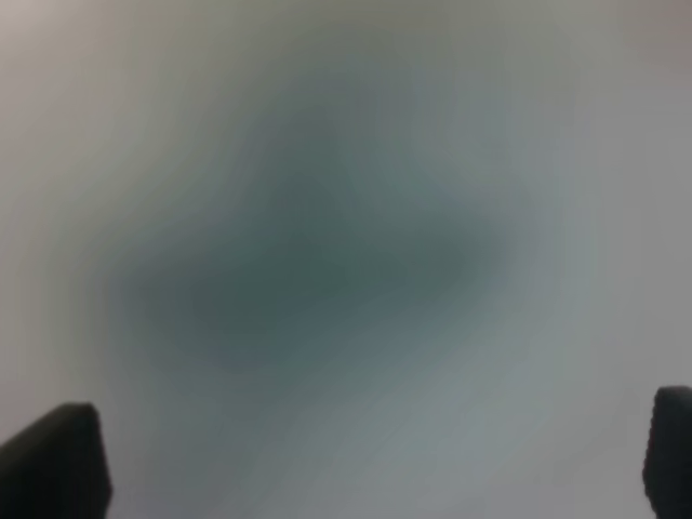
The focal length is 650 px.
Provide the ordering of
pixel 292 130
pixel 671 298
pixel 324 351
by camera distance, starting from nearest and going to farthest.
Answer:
pixel 292 130 → pixel 324 351 → pixel 671 298

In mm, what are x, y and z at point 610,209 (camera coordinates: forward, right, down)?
(300, 122, -25)

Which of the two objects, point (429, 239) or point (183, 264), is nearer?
point (183, 264)

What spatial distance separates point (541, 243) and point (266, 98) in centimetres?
14.1

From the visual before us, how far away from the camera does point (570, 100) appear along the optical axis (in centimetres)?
27.1

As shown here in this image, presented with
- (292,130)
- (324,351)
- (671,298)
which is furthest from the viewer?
(671,298)

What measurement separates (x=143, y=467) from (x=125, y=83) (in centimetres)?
14.5

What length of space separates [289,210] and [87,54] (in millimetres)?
84

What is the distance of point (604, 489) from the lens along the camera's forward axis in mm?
369

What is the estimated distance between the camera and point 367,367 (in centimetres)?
28.0

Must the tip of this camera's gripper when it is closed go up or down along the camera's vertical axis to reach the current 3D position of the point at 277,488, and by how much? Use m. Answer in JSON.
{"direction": "down", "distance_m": 0.067}

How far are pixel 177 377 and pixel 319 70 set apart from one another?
125 millimetres

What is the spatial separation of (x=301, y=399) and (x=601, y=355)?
0.16 m

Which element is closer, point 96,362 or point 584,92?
point 96,362

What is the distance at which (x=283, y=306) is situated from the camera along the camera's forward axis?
25.5 cm

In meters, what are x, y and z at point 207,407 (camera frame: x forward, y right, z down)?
(0.258, -0.054, 0.056)

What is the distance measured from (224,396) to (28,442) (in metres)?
0.16

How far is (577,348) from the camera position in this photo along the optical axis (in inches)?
12.71

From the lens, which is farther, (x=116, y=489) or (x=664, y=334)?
(x=664, y=334)

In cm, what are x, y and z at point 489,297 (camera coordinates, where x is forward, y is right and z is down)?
(29.2, 6.5, 1.5)

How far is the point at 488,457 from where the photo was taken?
32.6 centimetres

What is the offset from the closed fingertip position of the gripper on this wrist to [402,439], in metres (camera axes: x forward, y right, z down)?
(0.182, 0.023, 0.050)

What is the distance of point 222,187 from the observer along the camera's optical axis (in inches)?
9.05

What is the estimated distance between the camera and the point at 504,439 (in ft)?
1.07

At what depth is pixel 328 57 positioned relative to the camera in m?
0.23

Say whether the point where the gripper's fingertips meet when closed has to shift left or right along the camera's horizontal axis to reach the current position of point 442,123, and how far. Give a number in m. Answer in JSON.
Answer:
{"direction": "right", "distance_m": 0.034}

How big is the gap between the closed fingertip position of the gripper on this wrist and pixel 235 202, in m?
0.13
